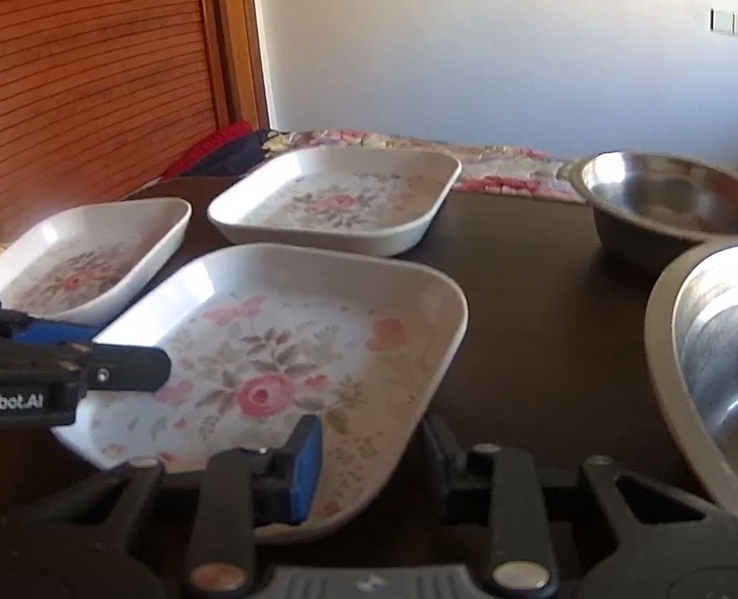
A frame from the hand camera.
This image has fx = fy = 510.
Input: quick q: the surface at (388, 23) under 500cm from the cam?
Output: yes
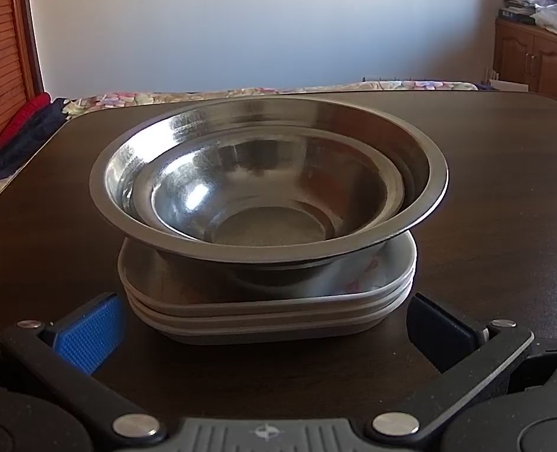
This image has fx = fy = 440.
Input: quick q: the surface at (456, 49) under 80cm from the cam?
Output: no
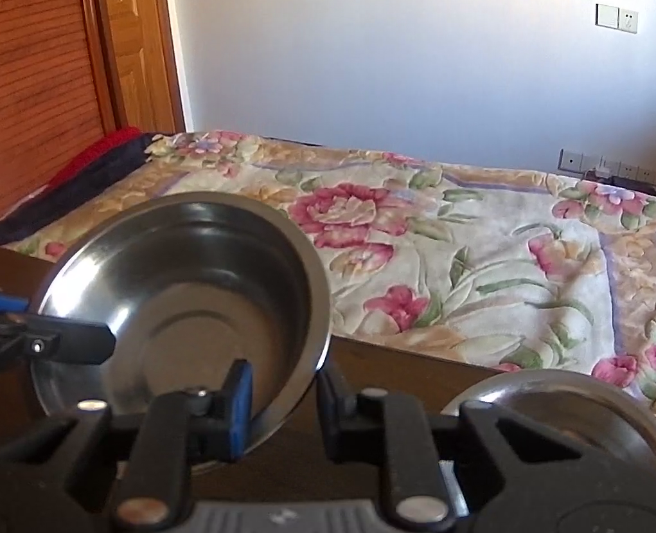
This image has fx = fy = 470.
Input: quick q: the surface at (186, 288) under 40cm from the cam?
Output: yes
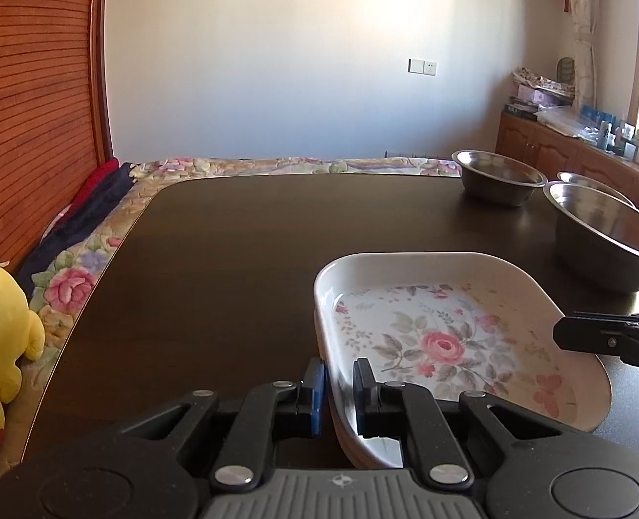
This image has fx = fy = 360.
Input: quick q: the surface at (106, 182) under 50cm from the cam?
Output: no
